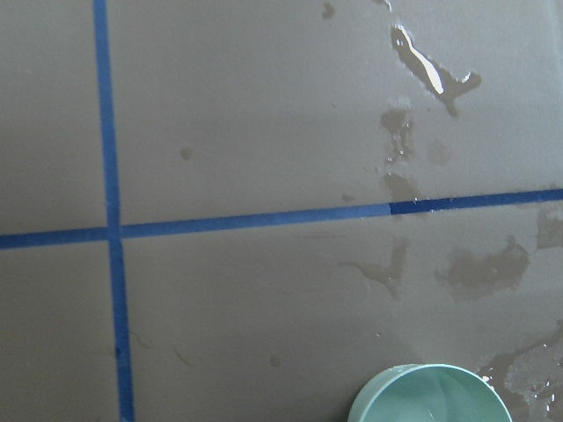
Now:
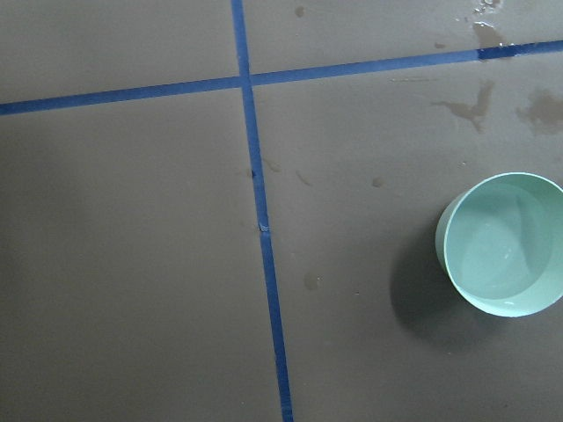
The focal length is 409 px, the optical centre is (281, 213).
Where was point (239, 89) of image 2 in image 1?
[106, 242]
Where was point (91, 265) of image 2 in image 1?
out of view
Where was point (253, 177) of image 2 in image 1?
[117, 355]
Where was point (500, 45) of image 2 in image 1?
[415, 199]
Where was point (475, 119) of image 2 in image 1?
[389, 282]
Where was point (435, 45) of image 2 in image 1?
[344, 197]
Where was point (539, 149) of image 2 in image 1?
[462, 317]
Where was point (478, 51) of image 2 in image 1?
[390, 205]
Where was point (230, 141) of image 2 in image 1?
[87, 308]
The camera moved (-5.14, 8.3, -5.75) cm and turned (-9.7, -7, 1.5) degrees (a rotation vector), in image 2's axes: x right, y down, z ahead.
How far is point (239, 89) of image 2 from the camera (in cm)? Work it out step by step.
In image 1: (106, 242)
Lens distortion: small
Without the rotation = (106, 242) rotated by (9.7, 7, -1.5) degrees = (162, 177)
Shift in y = 177 - 89 = 88 px
Pixels from centre = 177 - 213 = -36 px
Depth = (focal length * move down - pixels from centre * move ahead) / shift = (409 * 8.3 - (-36) * (-5.75)) / 88 = (3394.7 - 207) / 88 = 3187.7 / 88 = 36.2 cm
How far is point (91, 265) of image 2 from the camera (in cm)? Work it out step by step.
In image 1: out of view, so can't triangulate
Depth ≈ 35.7 cm
